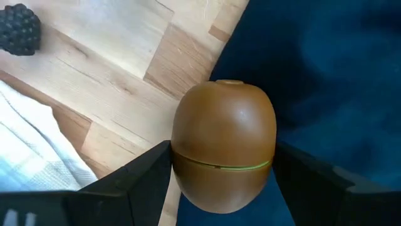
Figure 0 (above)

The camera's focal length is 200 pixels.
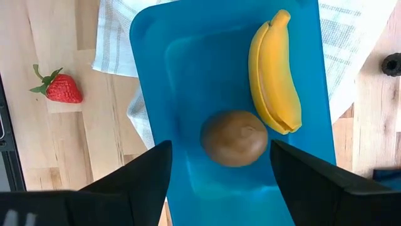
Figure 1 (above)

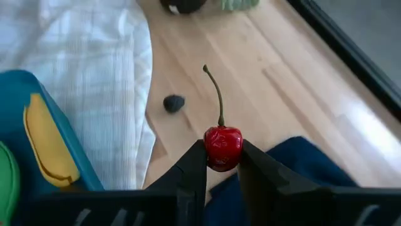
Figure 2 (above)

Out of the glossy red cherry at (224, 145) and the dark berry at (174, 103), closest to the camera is the glossy red cherry.
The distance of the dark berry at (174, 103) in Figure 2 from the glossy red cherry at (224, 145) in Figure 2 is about 17.0 cm.
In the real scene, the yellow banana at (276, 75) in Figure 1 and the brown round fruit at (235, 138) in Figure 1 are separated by 6.3 cm, point to point.
